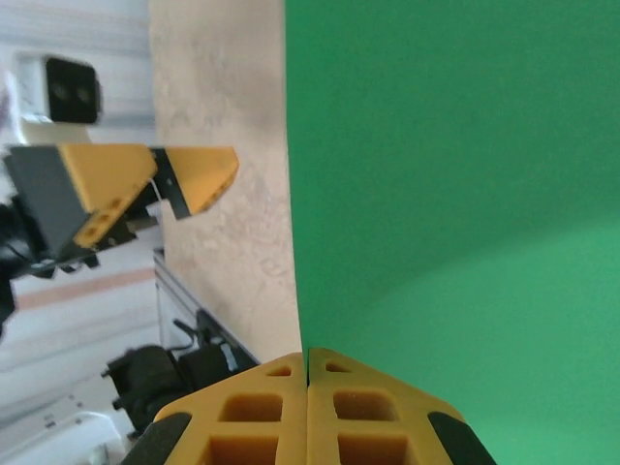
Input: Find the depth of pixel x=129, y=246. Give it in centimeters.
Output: About 72.3 centimeters.
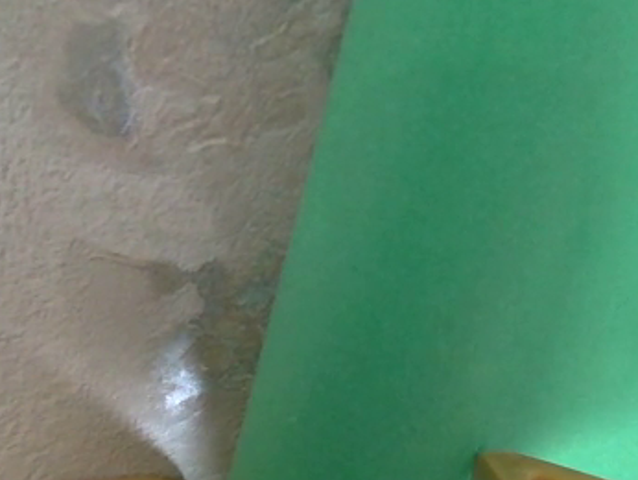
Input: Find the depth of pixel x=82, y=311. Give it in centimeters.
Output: About 7.6 centimeters.
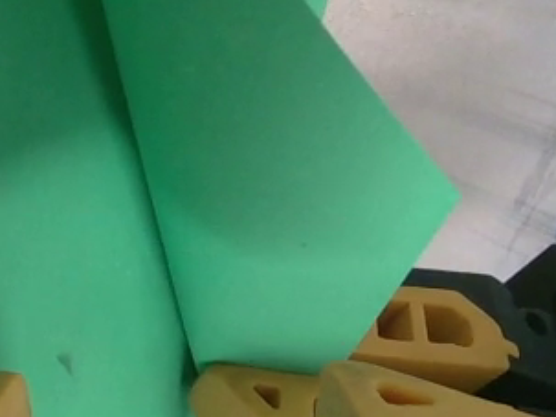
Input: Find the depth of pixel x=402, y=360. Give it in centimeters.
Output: About 15.5 centimeters.
